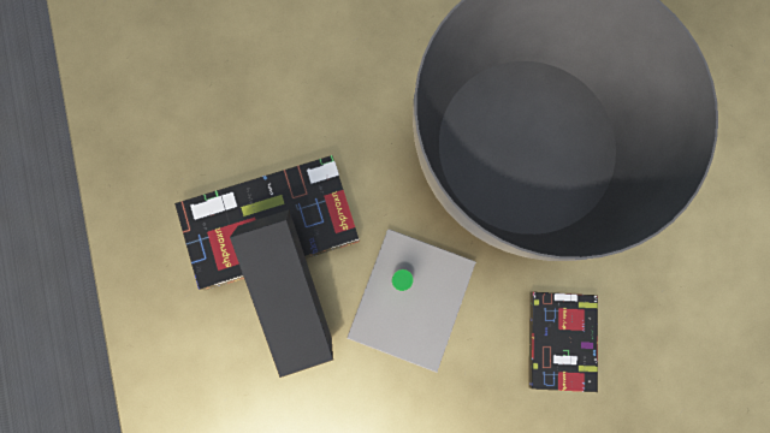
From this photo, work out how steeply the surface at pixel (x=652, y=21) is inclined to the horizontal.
87°.
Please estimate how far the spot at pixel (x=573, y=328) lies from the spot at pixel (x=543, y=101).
193 mm.
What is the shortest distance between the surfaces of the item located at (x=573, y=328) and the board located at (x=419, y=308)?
51 mm.
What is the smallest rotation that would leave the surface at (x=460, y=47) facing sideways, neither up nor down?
18°.
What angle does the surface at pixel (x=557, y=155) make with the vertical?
90°.
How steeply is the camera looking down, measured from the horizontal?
82°.
